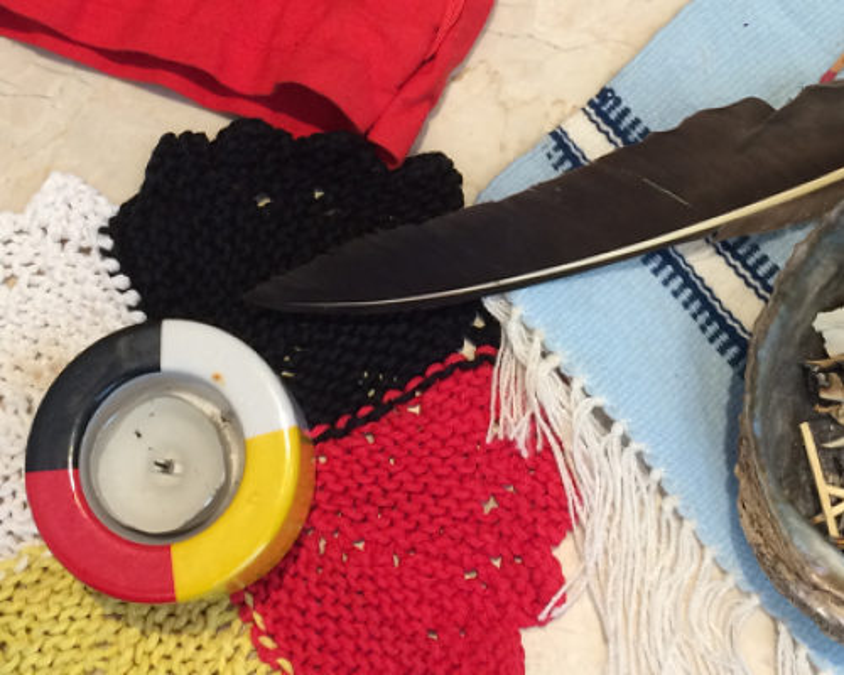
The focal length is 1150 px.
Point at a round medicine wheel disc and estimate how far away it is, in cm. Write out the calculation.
Position in the image: (221, 535)
Edges: (26, 464), (313, 475)
Apparent size = sqrt((313 - 26)^2 + (475 - 464)^2) = 287 px
Physical size: about 7.0 cm
Distance from the camera = focal length * physical size / apparent size = 1150 * 7.0 / 287 = 28.0 cm
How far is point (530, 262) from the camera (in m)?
0.309
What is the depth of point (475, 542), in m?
0.313
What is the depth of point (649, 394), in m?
0.315
